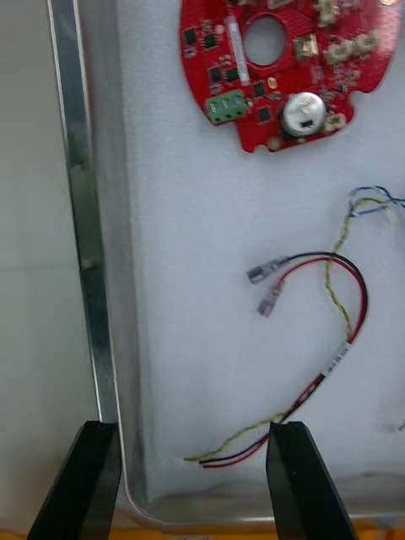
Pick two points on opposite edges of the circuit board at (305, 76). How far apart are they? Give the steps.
Physical size ≈ 8.5 cm
Opposite edges: (186, 76), (383, 76)
Size in the image = 383 − 186 = 197 px
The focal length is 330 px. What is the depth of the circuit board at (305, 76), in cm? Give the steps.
Depth = focal length × physical size ÷ size in the image = 330 × 8.5 ÷ 197 = 14.2 cm
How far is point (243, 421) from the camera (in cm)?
20.3
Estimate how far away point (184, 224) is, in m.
0.17
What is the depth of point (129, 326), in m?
0.18
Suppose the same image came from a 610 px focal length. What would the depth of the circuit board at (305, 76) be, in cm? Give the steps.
Depth = focal length × physical size ÷ size in the image = 610 × 8.5 ÷ 197 = 26.3 cm
